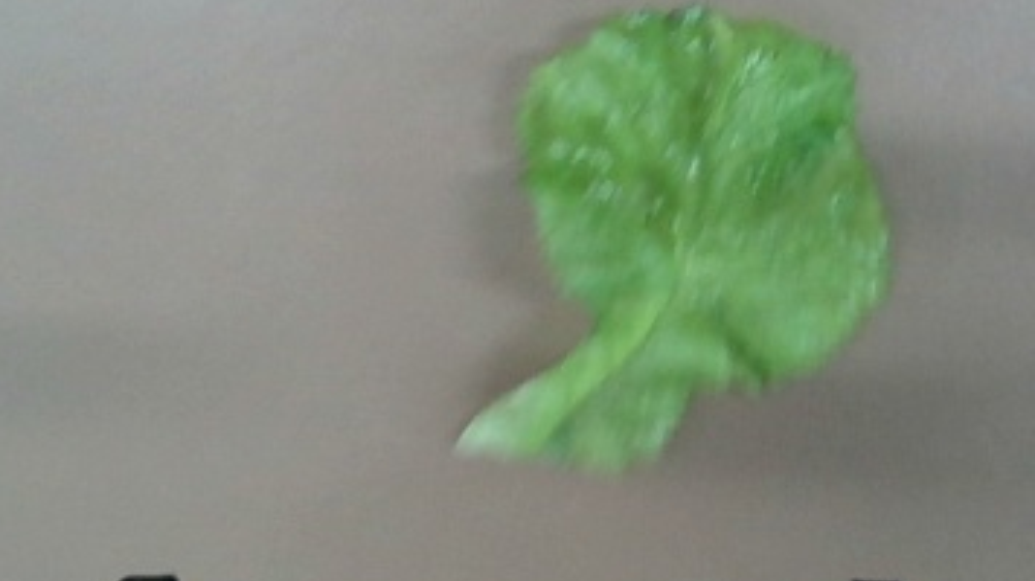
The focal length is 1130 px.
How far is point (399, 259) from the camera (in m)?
0.368
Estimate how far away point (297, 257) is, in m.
0.366
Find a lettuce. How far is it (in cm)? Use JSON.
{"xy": [702, 190], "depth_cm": 35.6}
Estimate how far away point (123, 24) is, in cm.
35.1
